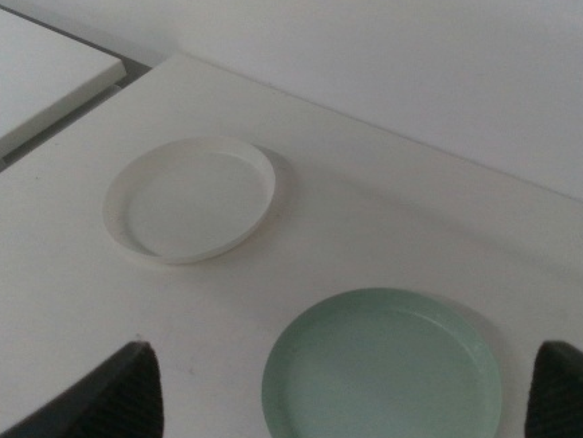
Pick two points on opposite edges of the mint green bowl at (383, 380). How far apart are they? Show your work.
Actual span ≈ 18.8 cm
Edges: (263, 378), (499, 378)
Span in the image = 499 - 263 = 236 px
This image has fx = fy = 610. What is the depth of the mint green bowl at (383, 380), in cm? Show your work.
Depth = focal length × actual span / span in the image = 610 × 18.8 / 236 = 48.6 cm
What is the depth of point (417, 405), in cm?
48.1
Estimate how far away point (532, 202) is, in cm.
61.8
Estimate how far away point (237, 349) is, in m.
0.533
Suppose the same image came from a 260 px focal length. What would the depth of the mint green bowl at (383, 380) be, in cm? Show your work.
Depth = focal length × actual span / span in the image = 260 × 18.8 / 236 = 20.7 cm
